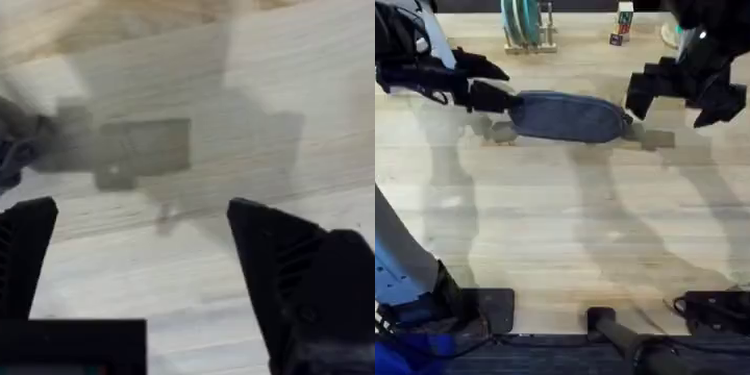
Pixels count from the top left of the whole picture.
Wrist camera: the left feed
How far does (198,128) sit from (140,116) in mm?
41

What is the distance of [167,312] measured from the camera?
34.3 centimetres

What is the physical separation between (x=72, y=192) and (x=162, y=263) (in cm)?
9.7

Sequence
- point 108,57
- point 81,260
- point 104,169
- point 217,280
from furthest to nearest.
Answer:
1. point 217,280
2. point 81,260
3. point 104,169
4. point 108,57

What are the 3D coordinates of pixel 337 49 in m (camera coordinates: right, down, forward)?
(0.094, -0.087, 0.253)

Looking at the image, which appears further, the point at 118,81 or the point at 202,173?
the point at 202,173

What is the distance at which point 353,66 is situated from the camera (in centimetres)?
26.0

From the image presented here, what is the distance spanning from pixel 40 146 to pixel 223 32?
141 millimetres

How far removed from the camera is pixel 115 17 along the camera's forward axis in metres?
0.222

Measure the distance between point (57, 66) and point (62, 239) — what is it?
13.4 centimetres

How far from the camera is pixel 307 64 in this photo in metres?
0.254

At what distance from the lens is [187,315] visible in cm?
34.7

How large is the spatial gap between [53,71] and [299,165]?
0.184 metres

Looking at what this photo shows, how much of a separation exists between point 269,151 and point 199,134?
0.173 ft

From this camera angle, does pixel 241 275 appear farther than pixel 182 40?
Yes

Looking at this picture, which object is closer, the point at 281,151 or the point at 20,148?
the point at 20,148

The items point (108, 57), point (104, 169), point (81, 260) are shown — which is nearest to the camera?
point (108, 57)

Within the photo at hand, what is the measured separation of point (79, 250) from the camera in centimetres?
29.9

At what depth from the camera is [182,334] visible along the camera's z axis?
0.358m

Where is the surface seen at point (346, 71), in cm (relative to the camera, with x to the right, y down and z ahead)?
(10.2, -7.6, 26.1)

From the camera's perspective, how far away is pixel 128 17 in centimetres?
22.3

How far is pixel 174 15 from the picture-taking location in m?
0.227

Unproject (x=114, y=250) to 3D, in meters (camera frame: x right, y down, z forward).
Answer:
(-0.059, 0.051, 0.303)
